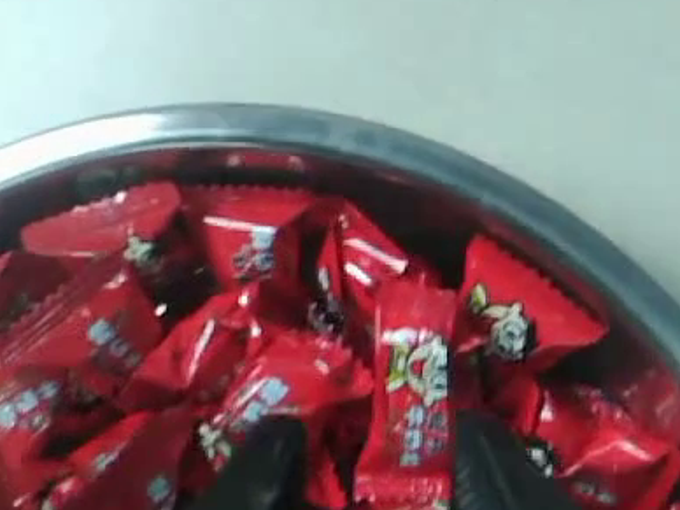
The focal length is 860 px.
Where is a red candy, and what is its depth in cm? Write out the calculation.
Location: (531, 325)
Edges: (490, 354), (544, 278)
Apparent size = √((544 - 490)² + (354 - 278)²) = 93 px
Physical size ≈ 1.9 cm
Depth = focal length × physical size / apparent size = 860 × 1.9 / 93 = 17.6 cm
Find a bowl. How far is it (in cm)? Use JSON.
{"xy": [439, 195], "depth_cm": 16.2}
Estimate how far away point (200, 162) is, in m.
0.17
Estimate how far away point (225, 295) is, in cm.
17.8
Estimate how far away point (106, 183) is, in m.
0.17
